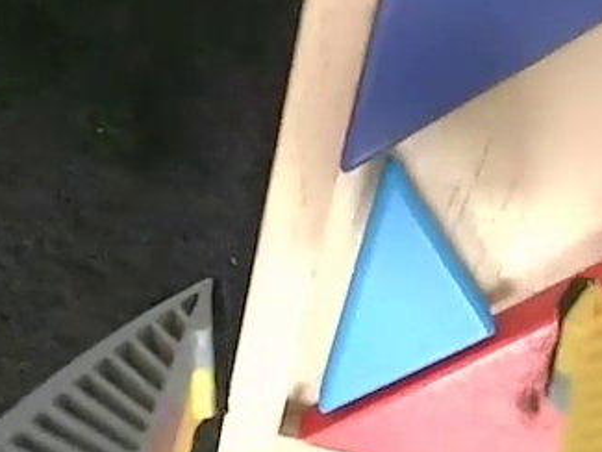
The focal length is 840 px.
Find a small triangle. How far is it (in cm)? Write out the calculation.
Position in the image: (406, 301)
Edges: (350, 283), (493, 324)
Apparent span = sqrt((493 - 350)**2 + (324 - 283)**2) = 149 px
Physical span ~ 2.4 cm
Depth = focal length * physical span / apparent span = 840 * 2.4 / 149 = 13.5 cm
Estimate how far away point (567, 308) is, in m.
0.117
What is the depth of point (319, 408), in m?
0.152
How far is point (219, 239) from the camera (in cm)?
14.3
